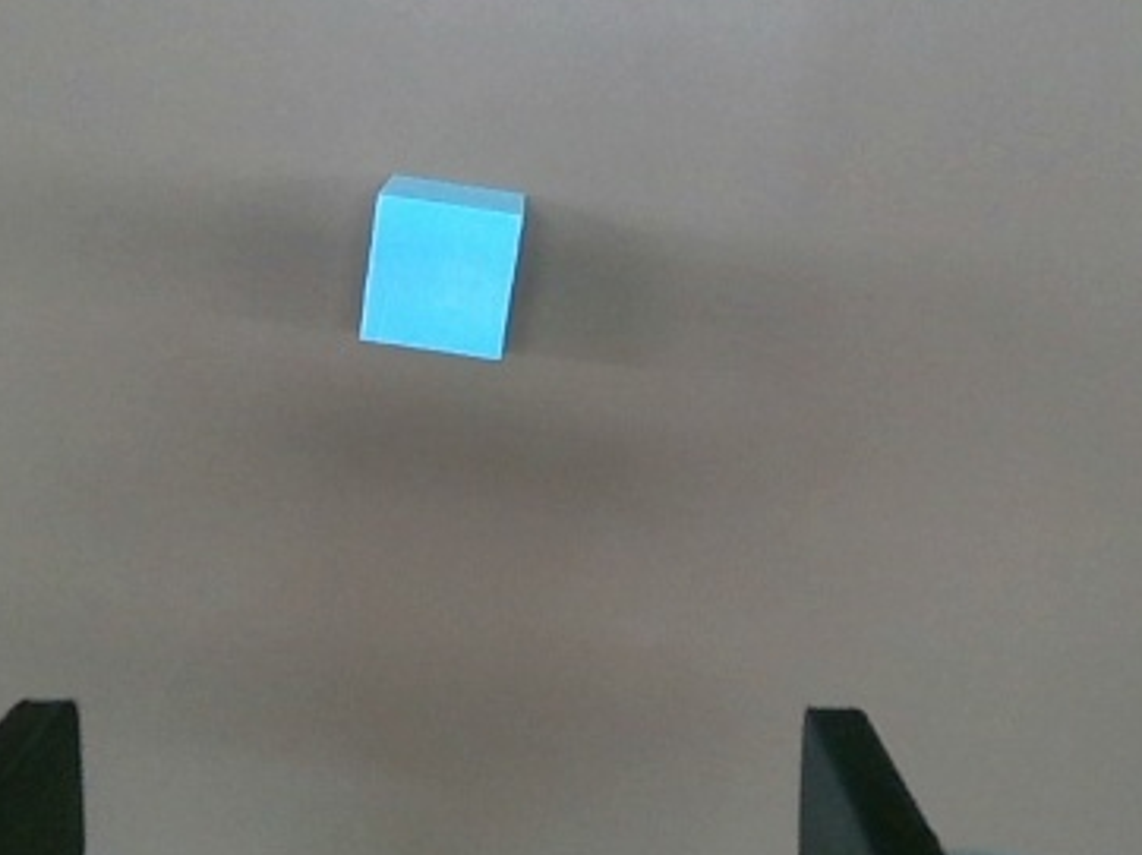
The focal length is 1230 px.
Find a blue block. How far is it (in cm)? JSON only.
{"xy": [446, 241], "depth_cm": 50.3}
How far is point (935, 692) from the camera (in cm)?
60.5
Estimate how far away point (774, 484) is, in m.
0.579
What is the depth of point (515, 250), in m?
0.502
